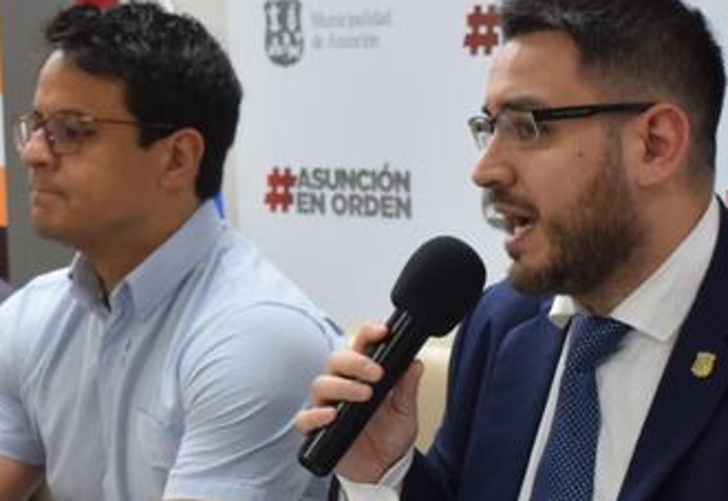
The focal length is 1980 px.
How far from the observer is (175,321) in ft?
8.60

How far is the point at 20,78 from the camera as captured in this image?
16.0ft

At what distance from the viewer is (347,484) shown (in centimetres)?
217

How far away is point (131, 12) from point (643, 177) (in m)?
0.98

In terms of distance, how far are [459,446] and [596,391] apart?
248mm

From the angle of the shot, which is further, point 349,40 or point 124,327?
point 349,40

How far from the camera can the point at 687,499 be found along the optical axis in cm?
196

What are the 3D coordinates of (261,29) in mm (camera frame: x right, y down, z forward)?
(-203, -436, 3922)

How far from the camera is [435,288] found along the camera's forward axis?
1949mm

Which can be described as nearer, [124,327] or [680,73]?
[680,73]

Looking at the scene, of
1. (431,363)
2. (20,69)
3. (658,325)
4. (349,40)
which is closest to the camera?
(658,325)

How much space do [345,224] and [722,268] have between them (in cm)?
180

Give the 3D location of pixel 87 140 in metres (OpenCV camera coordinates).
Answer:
(-0.38, -0.15, 2.73)

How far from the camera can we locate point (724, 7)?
314 cm

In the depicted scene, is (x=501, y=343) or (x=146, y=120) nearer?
(x=501, y=343)

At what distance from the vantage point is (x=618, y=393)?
2.09m

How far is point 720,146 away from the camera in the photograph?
316cm

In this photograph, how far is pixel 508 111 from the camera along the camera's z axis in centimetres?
210

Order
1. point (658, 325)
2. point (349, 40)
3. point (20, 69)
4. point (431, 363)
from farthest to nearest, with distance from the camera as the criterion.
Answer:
point (20, 69), point (349, 40), point (431, 363), point (658, 325)

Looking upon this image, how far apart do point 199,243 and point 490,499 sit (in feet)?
2.26

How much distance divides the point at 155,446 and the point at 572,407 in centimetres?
69

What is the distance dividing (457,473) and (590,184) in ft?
1.33

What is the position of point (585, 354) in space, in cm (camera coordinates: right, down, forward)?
(23, 11, 210)
